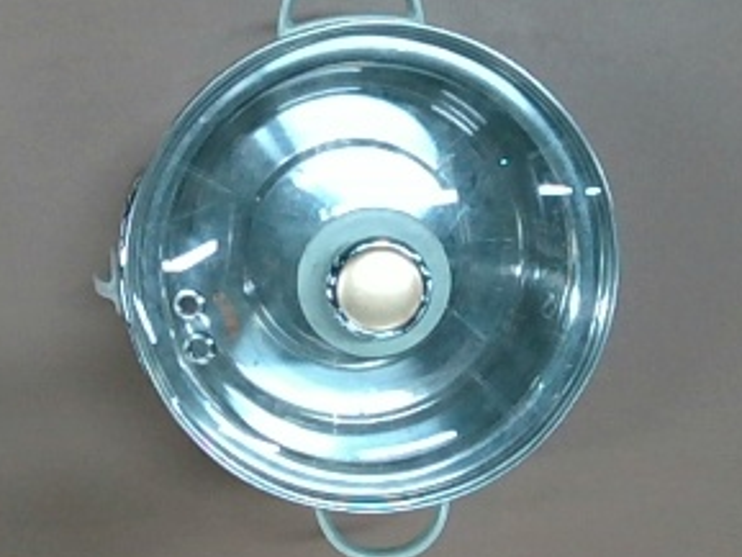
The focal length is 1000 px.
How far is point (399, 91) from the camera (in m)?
0.531
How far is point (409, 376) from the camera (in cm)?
56.2
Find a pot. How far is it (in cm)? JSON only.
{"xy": [363, 278], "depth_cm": 43.3}
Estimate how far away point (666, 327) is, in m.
0.620
